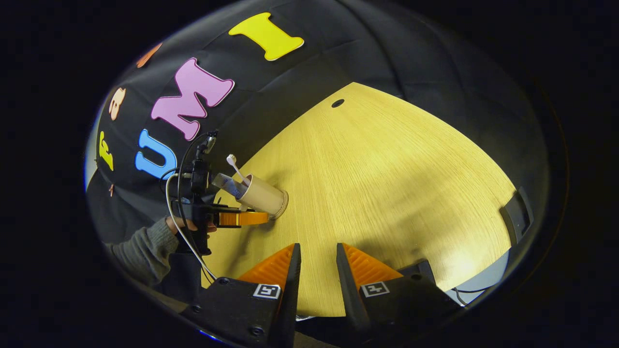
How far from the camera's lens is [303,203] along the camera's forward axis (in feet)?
1.03

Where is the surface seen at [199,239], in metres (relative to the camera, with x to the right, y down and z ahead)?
(-0.201, 0.125, 0.210)

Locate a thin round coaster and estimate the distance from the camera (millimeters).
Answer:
(283,208), 344 millimeters

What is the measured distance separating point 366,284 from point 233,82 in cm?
69.4

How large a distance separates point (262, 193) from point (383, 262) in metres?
0.27

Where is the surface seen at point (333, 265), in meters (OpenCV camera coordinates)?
(0.034, 0.143, 0.191)

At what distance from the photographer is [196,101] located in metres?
0.43

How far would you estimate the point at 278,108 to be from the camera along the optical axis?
1.937 ft

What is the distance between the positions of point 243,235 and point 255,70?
65.1 cm

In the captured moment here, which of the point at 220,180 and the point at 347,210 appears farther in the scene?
the point at 220,180

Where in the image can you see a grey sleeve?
[145, 244]

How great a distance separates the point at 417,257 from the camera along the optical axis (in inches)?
4.92

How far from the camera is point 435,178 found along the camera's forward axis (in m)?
0.16

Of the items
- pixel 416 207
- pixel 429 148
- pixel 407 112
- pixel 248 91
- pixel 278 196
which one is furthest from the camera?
pixel 248 91

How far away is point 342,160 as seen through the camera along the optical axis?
0.31 meters

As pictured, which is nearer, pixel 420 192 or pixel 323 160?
pixel 420 192

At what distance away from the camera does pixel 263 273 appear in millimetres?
90

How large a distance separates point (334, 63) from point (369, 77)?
178mm

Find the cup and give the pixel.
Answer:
(260,195)

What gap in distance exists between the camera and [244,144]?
686 mm
